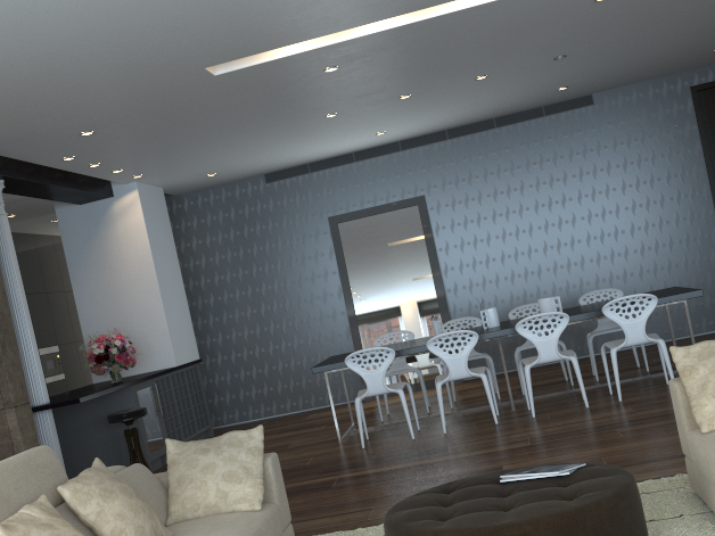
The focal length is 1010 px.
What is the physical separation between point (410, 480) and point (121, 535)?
9.91ft

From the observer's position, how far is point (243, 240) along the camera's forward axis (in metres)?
12.6

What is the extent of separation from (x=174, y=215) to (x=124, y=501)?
28.9 ft

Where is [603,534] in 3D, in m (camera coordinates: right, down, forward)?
(0.92, 0.99, 3.78)

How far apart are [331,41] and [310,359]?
6144 mm

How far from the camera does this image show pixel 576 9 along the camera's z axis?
7.67 meters

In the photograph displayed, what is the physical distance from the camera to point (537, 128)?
40.0 feet

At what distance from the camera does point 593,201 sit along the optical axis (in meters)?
12.1

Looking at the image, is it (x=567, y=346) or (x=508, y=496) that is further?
(x=567, y=346)

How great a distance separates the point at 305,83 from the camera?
8025mm

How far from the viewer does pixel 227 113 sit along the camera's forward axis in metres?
8.45

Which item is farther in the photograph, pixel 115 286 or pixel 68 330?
pixel 68 330

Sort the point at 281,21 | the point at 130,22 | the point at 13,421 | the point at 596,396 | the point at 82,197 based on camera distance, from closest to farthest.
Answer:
the point at 130,22 < the point at 281,21 < the point at 13,421 < the point at 596,396 < the point at 82,197

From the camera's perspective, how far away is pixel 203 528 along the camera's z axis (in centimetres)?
454

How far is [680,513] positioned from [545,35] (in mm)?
4746

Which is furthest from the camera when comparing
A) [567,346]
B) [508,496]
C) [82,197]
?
[567,346]

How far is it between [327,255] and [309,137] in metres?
2.24

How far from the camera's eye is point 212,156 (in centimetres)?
1042

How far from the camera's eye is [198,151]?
9.97 m

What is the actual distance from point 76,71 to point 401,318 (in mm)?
6717

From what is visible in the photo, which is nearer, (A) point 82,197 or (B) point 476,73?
(B) point 476,73

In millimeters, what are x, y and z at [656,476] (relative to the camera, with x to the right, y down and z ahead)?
(1607, 1126, 5513)

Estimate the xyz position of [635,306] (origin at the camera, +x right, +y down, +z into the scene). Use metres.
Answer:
(2.22, 0.32, 8.28)
